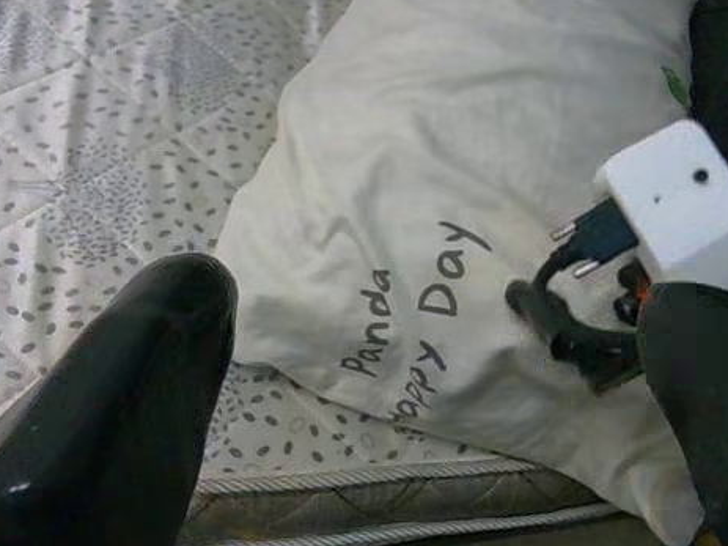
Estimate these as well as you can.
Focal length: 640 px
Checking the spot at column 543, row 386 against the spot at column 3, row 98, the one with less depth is the spot at column 543, row 386.
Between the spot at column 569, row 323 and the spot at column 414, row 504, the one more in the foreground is the spot at column 569, row 323.
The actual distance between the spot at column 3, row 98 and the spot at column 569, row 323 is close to 43.2 cm.
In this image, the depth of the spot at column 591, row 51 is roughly 44.7 cm.
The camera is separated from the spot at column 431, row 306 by 36.7 cm.
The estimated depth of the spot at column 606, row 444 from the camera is 38.5 cm.
